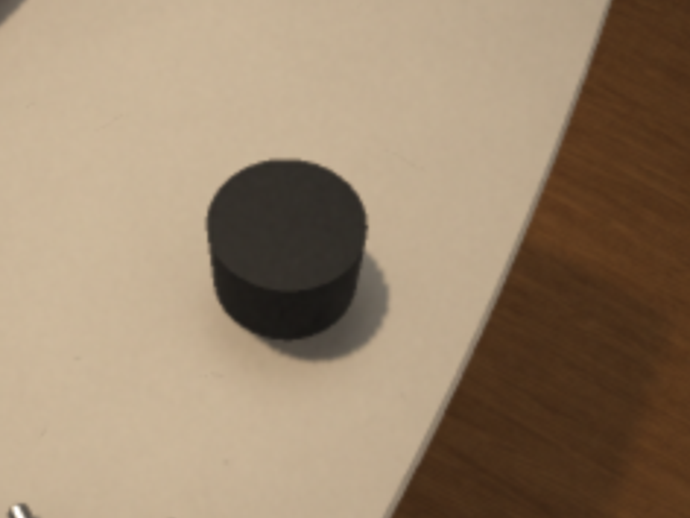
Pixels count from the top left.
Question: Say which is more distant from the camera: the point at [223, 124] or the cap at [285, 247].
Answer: The point at [223, 124]

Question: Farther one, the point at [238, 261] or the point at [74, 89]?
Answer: The point at [74, 89]

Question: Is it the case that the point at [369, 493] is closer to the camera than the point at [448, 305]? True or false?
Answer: True

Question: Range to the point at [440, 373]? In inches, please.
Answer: 8.3 inches

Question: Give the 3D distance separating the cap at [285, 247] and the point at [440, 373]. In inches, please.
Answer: 2.3 inches

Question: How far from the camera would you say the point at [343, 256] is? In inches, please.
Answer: 7.6 inches

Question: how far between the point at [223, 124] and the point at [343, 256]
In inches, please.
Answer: 3.3 inches

